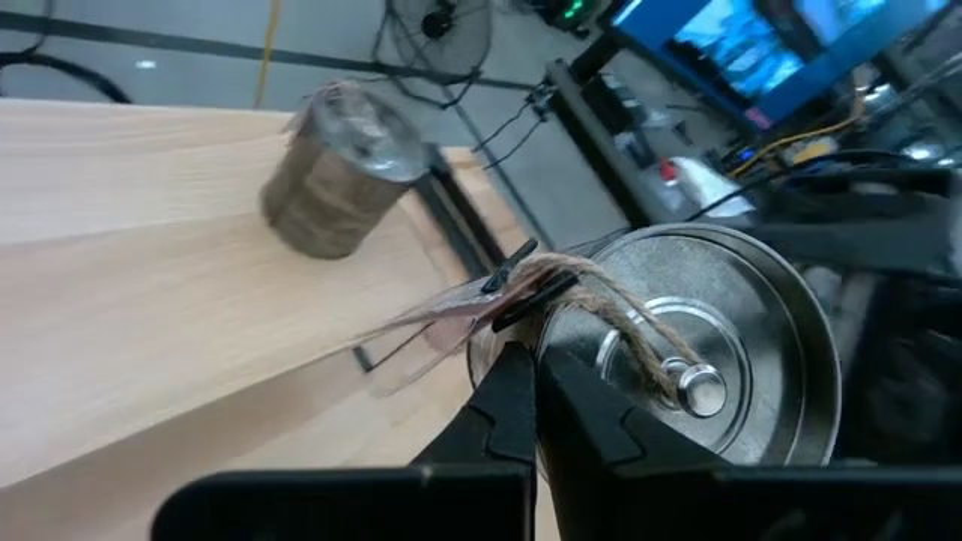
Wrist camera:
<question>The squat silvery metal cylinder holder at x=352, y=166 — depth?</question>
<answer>approx. 28 cm</answer>
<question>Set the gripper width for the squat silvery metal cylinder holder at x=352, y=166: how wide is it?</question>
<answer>approx. 7 cm</answer>
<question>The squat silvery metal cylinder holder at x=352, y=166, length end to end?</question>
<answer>approx. 11 cm</answer>
